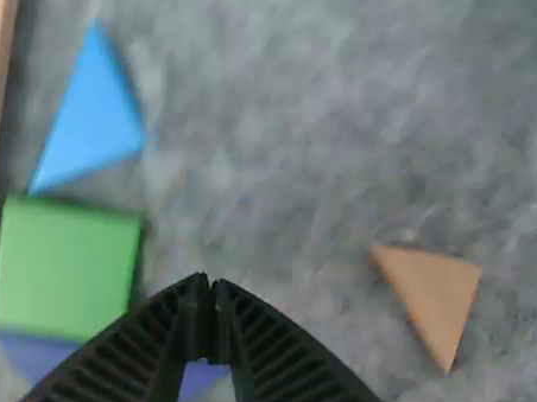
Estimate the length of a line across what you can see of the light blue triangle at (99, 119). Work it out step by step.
Real size ≈ 2.3 cm
Endpoints: (60, 105), (144, 136)
Apparent size = √((144 - 60)² + (136 - 105)²) = 90 px
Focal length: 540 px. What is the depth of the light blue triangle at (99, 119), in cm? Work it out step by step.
Distance from the camera = focal length × real size / apparent size = 540 × 2.3 / 90 = 13.8 cm
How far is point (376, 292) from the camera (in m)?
0.165
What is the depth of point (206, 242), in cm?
15.6
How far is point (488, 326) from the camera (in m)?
0.170
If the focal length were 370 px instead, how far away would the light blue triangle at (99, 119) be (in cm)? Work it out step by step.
Distance from the camera = focal length × real size / apparent size = 370 × 2.3 / 90 = 9.5 cm
